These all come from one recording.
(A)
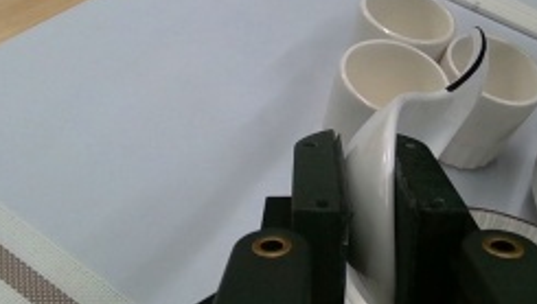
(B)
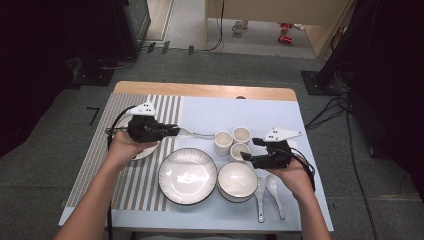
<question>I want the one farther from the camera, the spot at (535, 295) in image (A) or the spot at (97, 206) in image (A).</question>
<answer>spot at (97, 206) in image (A)</answer>
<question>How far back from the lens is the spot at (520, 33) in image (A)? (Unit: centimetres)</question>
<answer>42</answer>
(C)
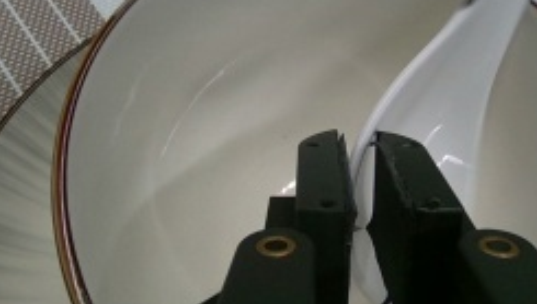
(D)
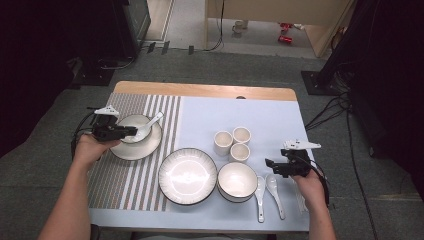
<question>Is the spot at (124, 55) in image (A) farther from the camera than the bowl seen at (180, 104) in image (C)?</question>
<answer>Yes.</answer>
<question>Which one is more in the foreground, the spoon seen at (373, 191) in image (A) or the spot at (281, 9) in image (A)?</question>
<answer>spoon seen at (373, 191) in image (A)</answer>
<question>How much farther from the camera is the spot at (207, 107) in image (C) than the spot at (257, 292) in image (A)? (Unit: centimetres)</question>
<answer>7</answer>
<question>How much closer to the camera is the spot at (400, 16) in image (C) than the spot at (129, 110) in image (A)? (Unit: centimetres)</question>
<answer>18</answer>
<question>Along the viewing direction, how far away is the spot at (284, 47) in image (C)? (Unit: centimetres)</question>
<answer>13</answer>
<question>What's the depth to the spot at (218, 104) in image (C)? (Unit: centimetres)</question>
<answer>14</answer>
